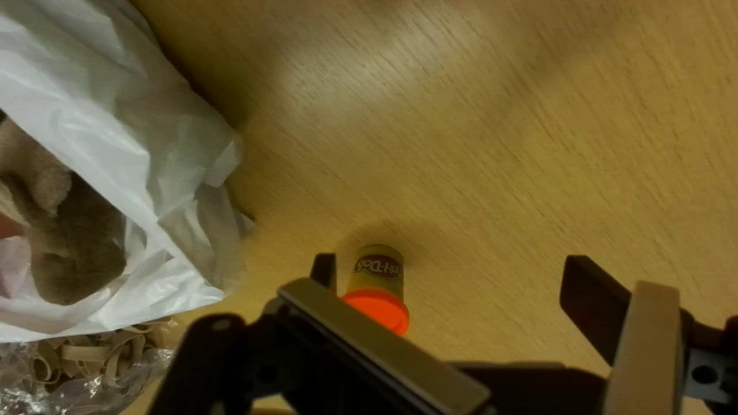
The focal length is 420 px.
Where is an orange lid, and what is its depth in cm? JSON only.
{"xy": [372, 301], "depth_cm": 27.3}
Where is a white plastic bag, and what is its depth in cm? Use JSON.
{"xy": [95, 95], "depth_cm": 16.3}
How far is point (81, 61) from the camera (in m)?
0.164
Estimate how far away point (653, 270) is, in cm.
30.0
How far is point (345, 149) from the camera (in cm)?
26.5
